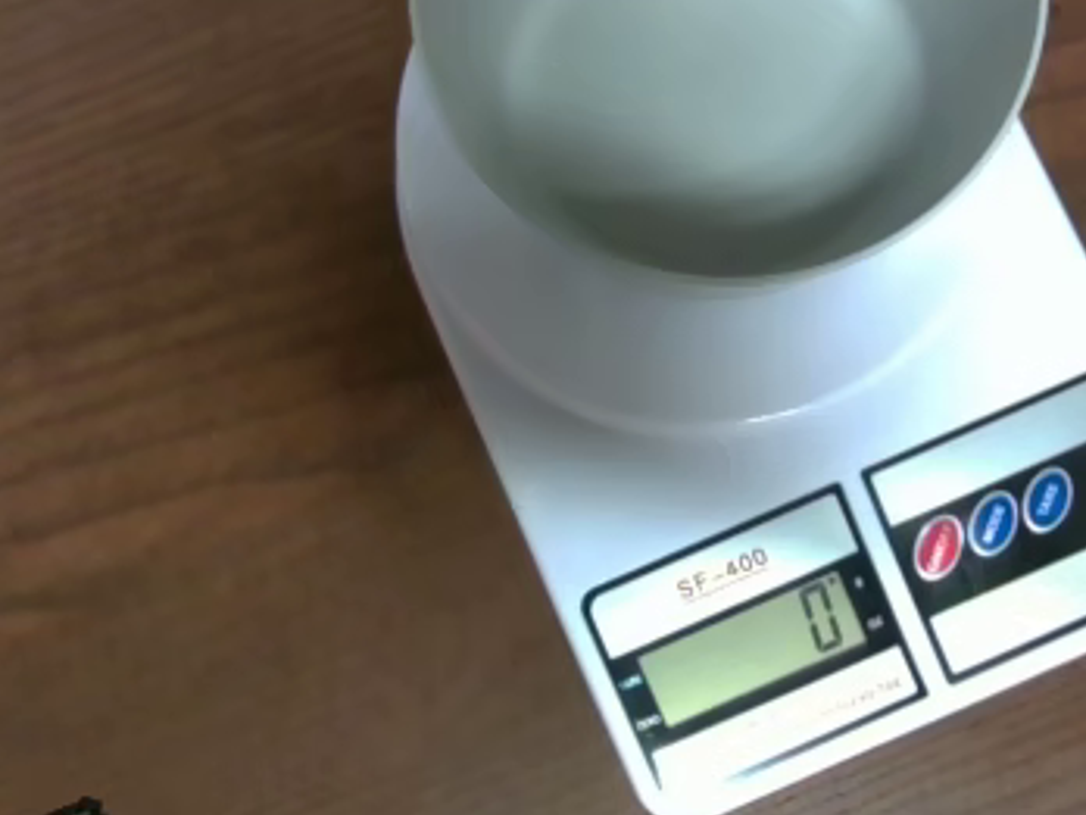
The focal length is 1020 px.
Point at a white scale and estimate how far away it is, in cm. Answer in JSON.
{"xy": [844, 476], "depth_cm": 24.2}
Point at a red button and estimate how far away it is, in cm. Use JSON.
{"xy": [940, 541], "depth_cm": 24.3}
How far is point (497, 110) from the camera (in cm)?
22.1
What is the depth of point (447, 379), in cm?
26.9
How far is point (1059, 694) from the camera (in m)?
0.257
